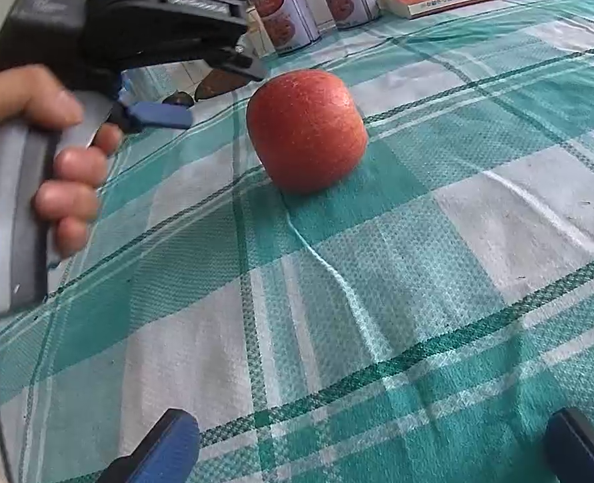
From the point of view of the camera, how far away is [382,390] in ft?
0.41

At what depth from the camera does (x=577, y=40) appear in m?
0.26

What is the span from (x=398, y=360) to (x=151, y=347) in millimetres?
128

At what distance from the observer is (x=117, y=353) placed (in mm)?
207

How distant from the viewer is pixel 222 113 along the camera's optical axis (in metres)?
0.42

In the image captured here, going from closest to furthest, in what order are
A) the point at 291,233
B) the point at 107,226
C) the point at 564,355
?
the point at 564,355, the point at 291,233, the point at 107,226

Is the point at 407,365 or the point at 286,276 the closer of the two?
the point at 407,365

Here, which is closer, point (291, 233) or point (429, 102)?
point (291, 233)

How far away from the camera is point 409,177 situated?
0.672ft

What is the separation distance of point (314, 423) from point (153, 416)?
0.08m

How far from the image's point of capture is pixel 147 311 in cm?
22.1

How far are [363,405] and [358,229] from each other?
0.09 meters

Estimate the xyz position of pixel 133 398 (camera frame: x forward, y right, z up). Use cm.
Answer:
(17.7, -8.2, -7.2)

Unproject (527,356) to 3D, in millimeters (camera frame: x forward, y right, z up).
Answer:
(112, 72, -36)

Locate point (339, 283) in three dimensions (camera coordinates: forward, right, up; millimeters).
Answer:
(171, 18, -17)

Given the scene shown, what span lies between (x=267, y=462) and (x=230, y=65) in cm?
21.1

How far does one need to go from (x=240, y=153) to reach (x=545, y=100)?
0.727 ft

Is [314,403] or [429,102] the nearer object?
[314,403]

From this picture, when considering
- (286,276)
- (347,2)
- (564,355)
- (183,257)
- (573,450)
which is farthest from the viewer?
(347,2)

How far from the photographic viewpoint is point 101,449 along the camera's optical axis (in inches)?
6.45

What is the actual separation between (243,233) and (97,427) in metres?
0.13

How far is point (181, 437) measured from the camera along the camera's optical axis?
0.10 meters

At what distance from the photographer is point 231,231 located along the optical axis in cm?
23.8
